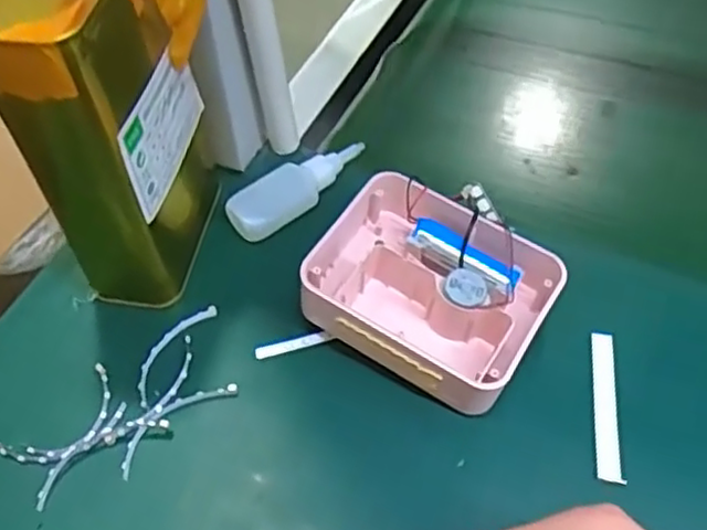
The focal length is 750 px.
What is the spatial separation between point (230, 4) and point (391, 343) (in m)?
0.218

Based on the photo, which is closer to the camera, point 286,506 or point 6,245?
point 286,506

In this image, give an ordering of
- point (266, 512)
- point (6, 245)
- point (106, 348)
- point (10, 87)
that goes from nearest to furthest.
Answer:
point (10, 87), point (266, 512), point (106, 348), point (6, 245)

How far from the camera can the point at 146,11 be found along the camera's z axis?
1.223ft

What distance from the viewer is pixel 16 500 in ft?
1.287

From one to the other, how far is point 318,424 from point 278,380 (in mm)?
36

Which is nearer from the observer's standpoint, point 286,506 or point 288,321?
point 286,506

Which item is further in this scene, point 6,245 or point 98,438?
point 6,245

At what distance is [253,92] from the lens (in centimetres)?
49.8

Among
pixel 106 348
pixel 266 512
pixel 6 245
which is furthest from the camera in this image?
pixel 6 245

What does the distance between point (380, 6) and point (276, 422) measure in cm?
50.5

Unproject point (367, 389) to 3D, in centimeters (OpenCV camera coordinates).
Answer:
(0.8, 7.2, 43.5)

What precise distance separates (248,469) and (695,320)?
27.7 cm

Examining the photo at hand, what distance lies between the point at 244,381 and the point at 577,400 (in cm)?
18.9

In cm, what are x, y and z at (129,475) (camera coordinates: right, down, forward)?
(-12.2, 11.5, 40.4)

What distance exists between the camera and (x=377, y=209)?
0.471 m

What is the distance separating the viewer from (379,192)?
455 mm

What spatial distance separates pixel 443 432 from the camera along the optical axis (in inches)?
16.35

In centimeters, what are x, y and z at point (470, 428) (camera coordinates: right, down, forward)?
(6.4, 9.0, 41.4)

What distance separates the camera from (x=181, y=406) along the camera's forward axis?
428 mm

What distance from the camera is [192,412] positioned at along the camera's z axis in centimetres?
42.8

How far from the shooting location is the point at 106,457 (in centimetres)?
40.8

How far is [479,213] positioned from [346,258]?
3.34 inches
